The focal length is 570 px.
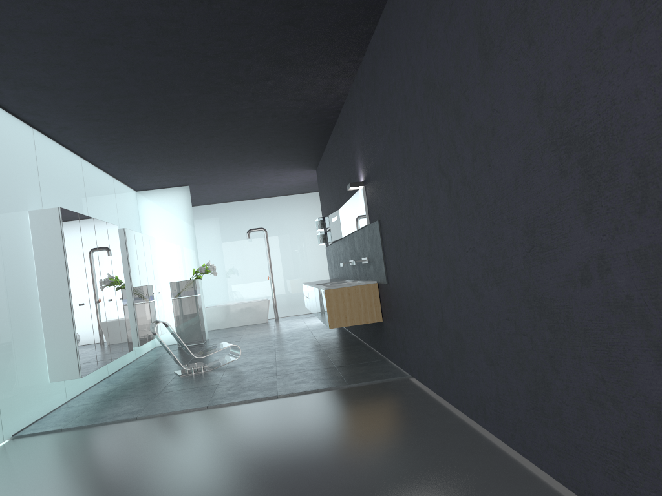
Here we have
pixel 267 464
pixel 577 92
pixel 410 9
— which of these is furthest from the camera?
pixel 410 9

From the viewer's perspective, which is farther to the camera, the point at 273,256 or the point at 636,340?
the point at 273,256

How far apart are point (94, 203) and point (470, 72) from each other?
8.37m

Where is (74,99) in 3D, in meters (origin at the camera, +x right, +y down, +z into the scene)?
(-3.13, -1.96, 6.99)

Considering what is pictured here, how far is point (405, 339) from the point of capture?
659cm

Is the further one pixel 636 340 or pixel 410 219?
pixel 410 219

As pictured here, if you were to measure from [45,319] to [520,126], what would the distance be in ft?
21.2

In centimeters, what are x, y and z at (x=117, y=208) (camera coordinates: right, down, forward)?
(-440, -106, 1181)

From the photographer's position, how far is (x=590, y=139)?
2.44 metres

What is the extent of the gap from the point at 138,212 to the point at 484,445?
11.5 metres

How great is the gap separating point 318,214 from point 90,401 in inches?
446

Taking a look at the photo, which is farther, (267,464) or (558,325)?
(267,464)

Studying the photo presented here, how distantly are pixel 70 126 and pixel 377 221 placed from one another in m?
4.55

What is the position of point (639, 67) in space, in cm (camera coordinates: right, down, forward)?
(112, -70, 208)

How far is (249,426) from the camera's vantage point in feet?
17.5

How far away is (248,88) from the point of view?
24.4 ft

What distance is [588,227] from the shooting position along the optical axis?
2.54 meters

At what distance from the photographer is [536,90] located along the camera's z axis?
285 centimetres

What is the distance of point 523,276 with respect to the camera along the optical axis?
129 inches

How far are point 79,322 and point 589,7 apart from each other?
7025 millimetres

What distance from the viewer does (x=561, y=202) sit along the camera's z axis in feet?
9.01

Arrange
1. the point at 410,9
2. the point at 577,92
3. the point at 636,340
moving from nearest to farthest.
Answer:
the point at 636,340
the point at 577,92
the point at 410,9

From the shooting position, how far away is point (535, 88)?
2851mm
